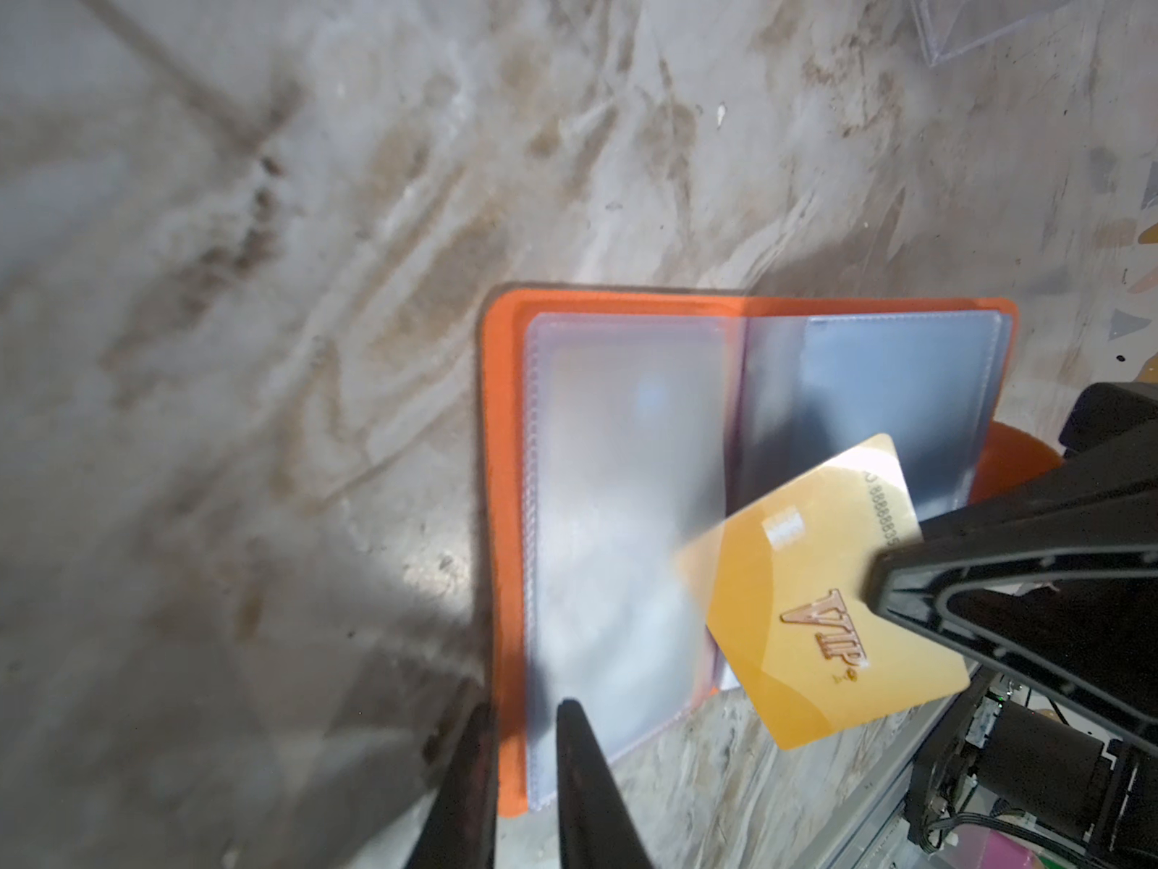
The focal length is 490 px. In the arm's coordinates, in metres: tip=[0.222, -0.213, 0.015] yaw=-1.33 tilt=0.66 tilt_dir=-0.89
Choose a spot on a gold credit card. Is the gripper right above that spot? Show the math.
Gold credit card: at (832, 668)
Where the gripper would land: (515, 731)
Offset right in the image ≈ 0.091 m
Offset up in the image ≈ -0.010 m, after correcting for the viewing angle (in raw pixels, the point is above the landing spot)
Image right, in the arm's axes = (cos(yaw), sin(yaw)) = (cos(-1.33), sin(-1.33)) = (0.238, -0.971)
Image up, in the arm's axes = (-sin(yaw), cos(yaw)) = (0.971, 0.238)
Move = offset right * image right + offset up * image up = 0.091 * (0.238, -0.971) + (-0.010) * (0.971, 0.238) = (0.012, -0.091) m
Goal = tip + move = (0.222, -0.213) + (0.012, -0.091) = (0.234, -0.304) m
Distance to move = sqrt(0.012^2 + (-0.091)^2) = 0.092 m
Lined up (within 0.02 m)? 0.092 >= 0.02, so no
